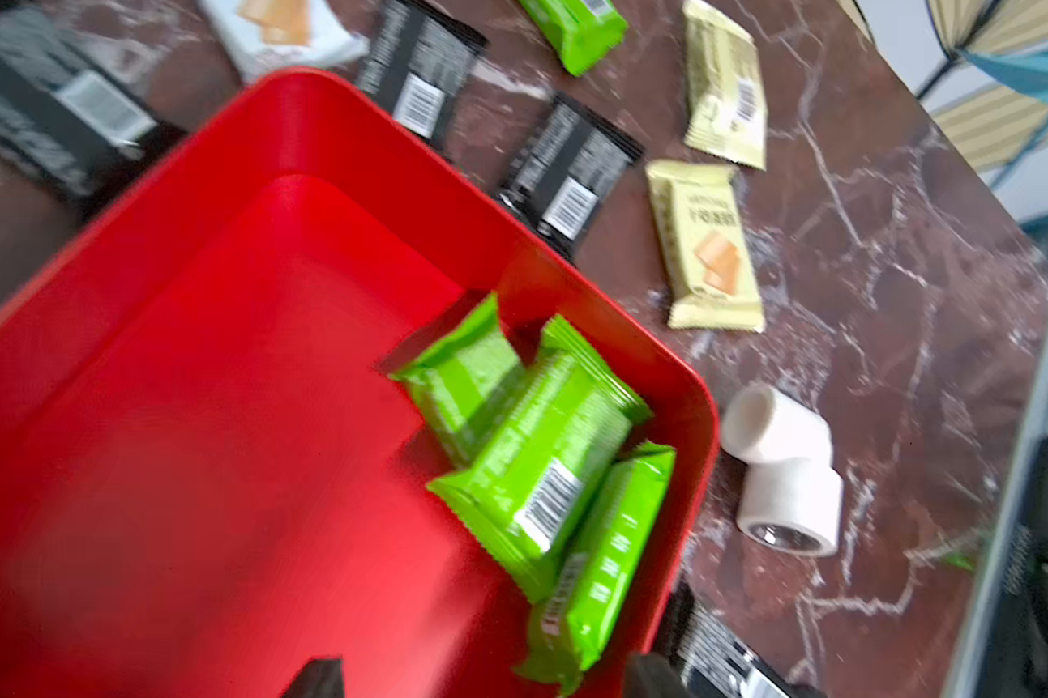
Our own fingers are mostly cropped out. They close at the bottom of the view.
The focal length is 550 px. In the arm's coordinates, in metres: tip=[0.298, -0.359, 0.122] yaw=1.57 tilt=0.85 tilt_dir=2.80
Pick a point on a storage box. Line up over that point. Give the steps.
Storage box: pixel (211, 434)
Where the gripper would land: (374, 621)
Gap right in the image ≈ -0.058 m
Gap up in the image ≈ 0.056 m
Image right, in the arm's axes = (cos(yaw), sin(yaw)) = (cos(1.57), sin(1.57)) = (0.001, 1.000)
Image up, in the arm's axes = (-sin(yaw), cos(yaw)) = (-1.000, 0.001)
Move = gap right × image right + gap up × image up = -0.058 × (0.001, 1.000) + 0.056 × (-1.000, 0.001) = (-0.056, -0.058) m
Target = tip + move = (0.298, -0.359) + (-0.056, -0.058) = (0.242, -0.417) m
Length of the move = √((-0.056)² + (-0.058)²) = 0.081 m
Lined up already (within 0.02 m)? 0.081 ≥ 0.02, so no
